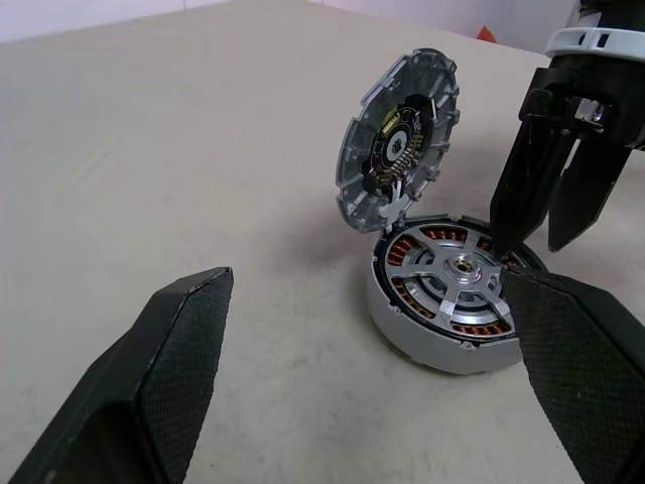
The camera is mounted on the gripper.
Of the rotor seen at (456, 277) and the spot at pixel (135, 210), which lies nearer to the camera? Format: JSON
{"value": "rotor seen at (456, 277)"}
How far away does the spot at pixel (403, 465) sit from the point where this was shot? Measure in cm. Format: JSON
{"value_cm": 15.3}
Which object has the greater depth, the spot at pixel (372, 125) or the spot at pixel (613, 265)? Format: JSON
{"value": "spot at pixel (613, 265)"}
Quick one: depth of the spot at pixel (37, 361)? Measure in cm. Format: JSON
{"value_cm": 17.5}
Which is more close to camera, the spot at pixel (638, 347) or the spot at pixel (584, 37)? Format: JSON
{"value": "spot at pixel (638, 347)"}
